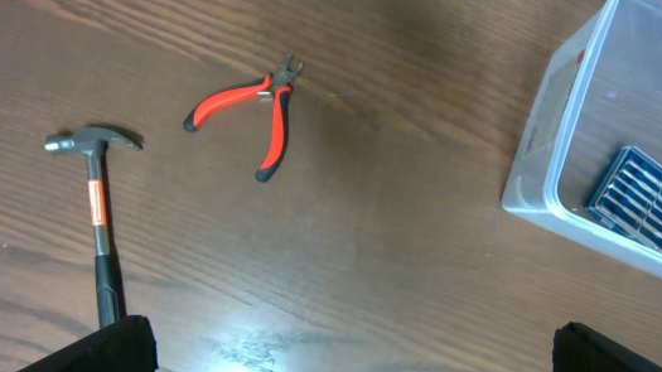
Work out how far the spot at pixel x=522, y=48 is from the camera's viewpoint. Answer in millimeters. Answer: Approximately 373 mm.
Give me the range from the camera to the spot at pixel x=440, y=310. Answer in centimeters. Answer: Roughly 34.0 cm from the viewpoint.
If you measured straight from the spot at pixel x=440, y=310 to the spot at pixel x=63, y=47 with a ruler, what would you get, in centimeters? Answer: Approximately 38.7 cm.
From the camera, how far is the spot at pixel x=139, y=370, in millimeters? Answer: Maybe 91 mm.
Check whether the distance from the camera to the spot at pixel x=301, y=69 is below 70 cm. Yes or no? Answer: yes
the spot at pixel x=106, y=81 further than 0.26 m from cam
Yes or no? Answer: yes
